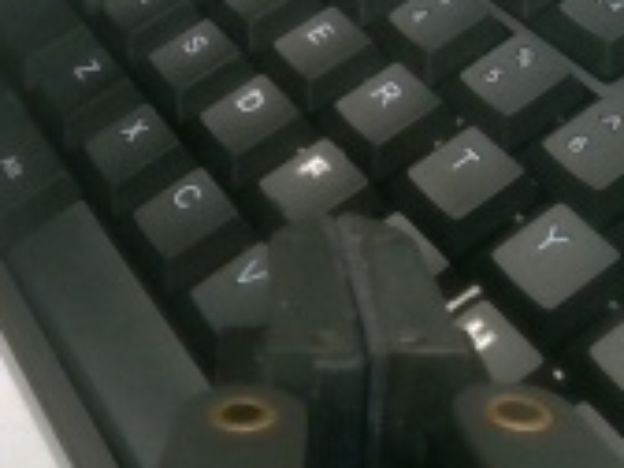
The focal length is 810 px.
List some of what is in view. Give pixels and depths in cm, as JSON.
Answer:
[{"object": "keyboard", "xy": [514, 131], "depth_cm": 12.6}]

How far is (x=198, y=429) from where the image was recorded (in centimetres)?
6.5

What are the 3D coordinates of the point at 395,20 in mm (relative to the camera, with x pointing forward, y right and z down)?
(139, 14, -37)

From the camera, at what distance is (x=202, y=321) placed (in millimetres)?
118

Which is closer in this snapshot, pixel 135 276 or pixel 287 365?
pixel 287 365

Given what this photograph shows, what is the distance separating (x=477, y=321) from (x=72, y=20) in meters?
0.098

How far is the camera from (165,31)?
0.494 ft

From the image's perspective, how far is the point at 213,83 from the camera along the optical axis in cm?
14.1

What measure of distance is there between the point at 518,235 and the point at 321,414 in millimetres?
53

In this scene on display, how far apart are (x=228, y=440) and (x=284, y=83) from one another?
0.087 meters

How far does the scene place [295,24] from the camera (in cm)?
14.7

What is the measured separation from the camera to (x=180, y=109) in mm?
140

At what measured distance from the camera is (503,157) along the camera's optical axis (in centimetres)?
12.3

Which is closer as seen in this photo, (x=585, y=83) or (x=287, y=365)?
(x=287, y=365)

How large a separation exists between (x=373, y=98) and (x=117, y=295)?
5.2 cm

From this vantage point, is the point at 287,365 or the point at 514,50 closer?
the point at 287,365

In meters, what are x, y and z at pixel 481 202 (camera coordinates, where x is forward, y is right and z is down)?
(0.119, 0.024, -0.005)

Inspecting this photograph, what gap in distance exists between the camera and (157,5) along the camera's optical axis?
152mm
